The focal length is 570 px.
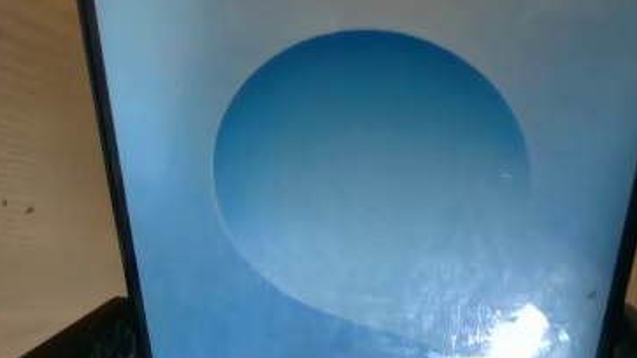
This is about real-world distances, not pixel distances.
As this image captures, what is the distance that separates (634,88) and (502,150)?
0.71 inches

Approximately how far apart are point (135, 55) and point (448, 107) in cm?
4.1

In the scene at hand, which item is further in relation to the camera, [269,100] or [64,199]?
[64,199]

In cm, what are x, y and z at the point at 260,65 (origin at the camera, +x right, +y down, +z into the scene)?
(-0.7, -1.5, 7.3)

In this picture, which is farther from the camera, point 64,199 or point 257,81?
point 64,199

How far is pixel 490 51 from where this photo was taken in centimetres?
6.8

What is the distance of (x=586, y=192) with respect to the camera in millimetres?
74

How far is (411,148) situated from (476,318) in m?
0.03

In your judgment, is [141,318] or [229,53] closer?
[229,53]

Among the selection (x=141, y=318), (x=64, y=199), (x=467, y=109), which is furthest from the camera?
(x=64, y=199)

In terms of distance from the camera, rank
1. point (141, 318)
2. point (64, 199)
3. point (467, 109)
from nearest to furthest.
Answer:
1. point (467, 109)
2. point (141, 318)
3. point (64, 199)

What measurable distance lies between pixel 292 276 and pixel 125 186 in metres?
0.03

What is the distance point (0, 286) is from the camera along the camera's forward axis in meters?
0.30

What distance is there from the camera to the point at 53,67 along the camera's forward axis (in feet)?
0.64

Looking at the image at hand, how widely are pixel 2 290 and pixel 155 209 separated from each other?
0.26 metres

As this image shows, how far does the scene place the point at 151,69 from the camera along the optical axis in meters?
0.07

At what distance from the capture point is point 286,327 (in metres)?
0.09

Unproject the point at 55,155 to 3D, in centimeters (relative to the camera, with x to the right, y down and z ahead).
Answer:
(-10.3, -1.0, 23.6)

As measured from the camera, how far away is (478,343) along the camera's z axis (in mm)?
88

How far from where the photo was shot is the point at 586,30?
65mm

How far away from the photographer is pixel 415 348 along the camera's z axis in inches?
3.52

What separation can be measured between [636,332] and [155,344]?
0.238 feet

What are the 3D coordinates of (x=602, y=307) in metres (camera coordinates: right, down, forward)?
(0.042, 0.019, 0.082)
